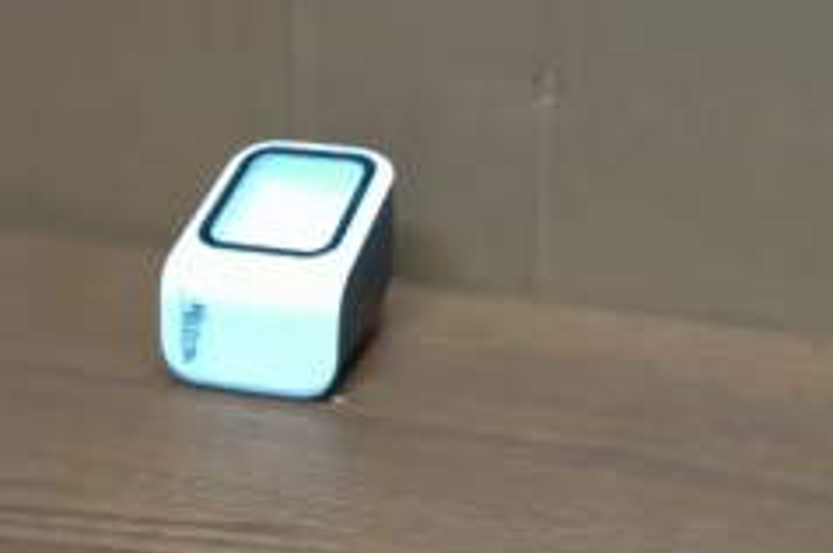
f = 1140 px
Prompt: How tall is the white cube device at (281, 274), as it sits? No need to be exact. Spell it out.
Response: nine centimetres

